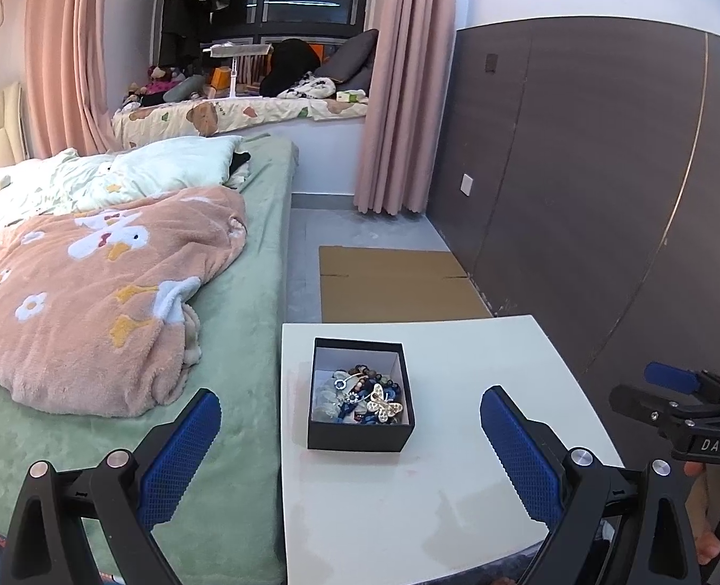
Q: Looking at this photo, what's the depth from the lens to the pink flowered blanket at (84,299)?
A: About 34.0 cm
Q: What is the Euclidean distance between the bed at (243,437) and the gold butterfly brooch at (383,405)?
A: About 16.4 cm
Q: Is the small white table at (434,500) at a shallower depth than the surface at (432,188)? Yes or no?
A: Yes
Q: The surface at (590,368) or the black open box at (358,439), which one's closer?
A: The black open box at (358,439)
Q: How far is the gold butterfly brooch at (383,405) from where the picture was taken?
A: About 33.9 cm
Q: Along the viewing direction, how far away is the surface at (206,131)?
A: About 152.1 cm
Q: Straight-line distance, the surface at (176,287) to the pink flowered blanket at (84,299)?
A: About 15.0 cm
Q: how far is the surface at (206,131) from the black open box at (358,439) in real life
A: About 181.9 cm
